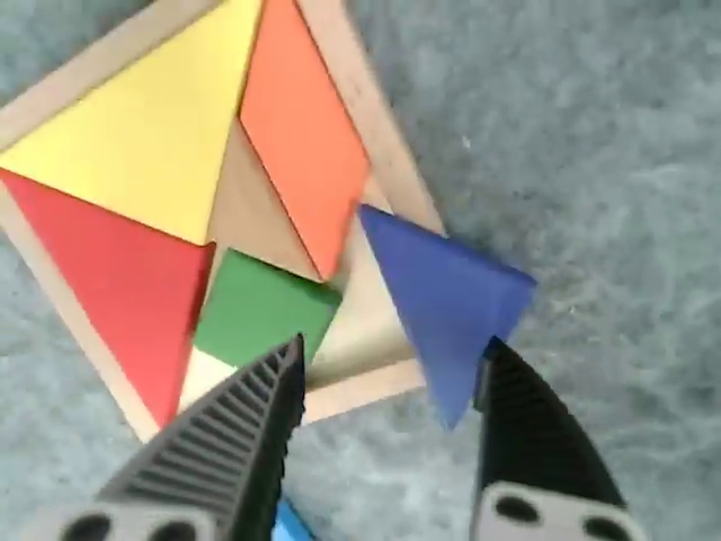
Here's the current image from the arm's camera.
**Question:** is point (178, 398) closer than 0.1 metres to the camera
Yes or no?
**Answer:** No

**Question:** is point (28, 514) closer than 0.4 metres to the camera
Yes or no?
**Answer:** Yes

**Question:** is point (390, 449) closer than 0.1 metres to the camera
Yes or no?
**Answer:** No

